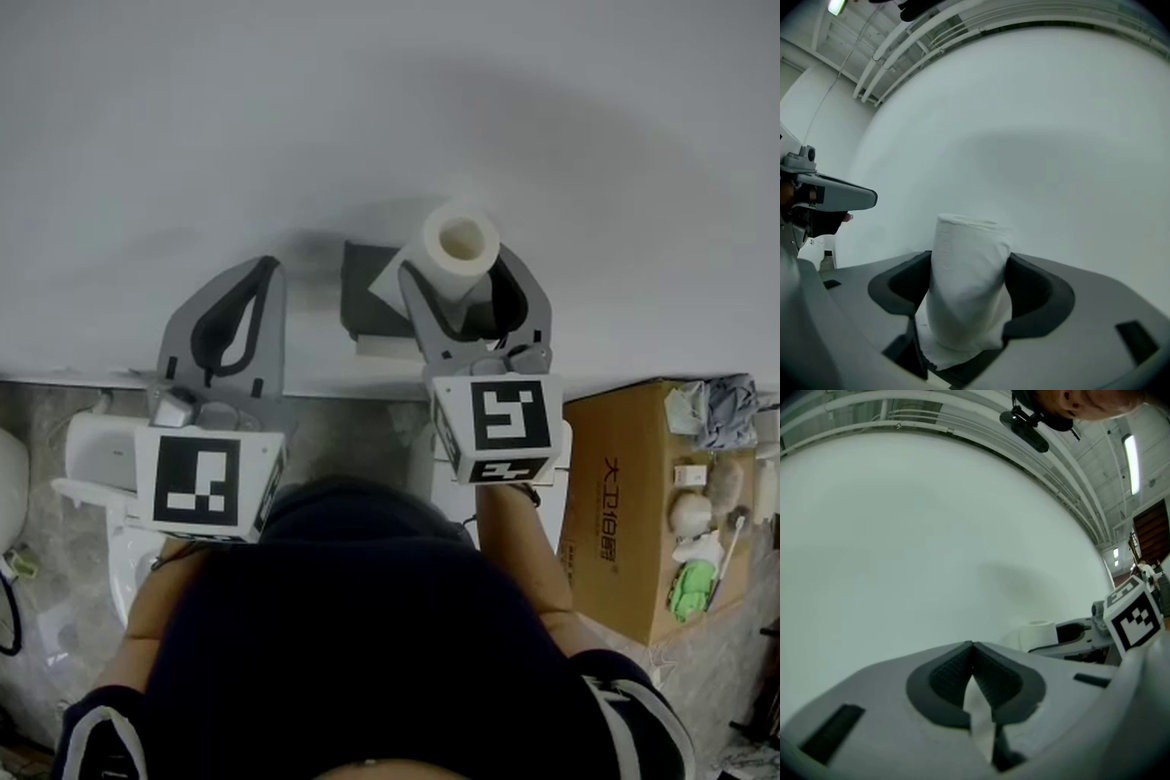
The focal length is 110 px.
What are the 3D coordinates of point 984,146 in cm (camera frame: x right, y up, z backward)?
(1.5, 7.6, -16.8)

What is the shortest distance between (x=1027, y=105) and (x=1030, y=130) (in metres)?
0.06

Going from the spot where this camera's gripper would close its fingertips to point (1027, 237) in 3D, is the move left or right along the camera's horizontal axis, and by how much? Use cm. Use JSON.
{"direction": "right", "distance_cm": 6.7}

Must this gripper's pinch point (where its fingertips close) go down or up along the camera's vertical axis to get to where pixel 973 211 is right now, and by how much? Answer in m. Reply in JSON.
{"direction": "up", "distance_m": 0.031}

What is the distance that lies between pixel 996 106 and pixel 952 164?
0.14 metres

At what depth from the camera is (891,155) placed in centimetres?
31.8

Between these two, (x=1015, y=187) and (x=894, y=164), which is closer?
(x=1015, y=187)

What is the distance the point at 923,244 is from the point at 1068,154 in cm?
24.8

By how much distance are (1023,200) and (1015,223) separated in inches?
1.10

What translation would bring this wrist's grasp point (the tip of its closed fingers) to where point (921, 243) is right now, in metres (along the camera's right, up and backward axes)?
(-0.082, -0.031, -0.070)

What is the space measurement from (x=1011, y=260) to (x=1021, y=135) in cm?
15.6

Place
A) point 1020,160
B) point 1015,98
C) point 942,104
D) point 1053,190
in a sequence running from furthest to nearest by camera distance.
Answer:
point 942,104 > point 1015,98 > point 1020,160 > point 1053,190

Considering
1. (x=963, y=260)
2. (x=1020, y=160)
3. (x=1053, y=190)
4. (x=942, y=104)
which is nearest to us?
(x=963, y=260)

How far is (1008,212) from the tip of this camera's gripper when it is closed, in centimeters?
6.3

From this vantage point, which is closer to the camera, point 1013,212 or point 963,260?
point 963,260

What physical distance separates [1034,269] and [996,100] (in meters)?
0.26

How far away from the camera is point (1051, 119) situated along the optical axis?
133 mm

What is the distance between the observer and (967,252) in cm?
7.6

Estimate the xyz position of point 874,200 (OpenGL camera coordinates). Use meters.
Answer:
(-0.139, -0.008, -0.127)

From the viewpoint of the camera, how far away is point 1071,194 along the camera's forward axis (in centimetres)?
10.6

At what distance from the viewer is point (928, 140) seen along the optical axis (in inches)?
9.45

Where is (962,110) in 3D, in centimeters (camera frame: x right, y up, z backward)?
(-2.7, 18.3, -21.6)

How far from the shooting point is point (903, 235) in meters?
0.20

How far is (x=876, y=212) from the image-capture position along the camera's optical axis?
0.901 ft

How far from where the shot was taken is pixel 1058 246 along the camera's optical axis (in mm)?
102

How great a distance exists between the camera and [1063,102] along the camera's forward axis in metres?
0.13
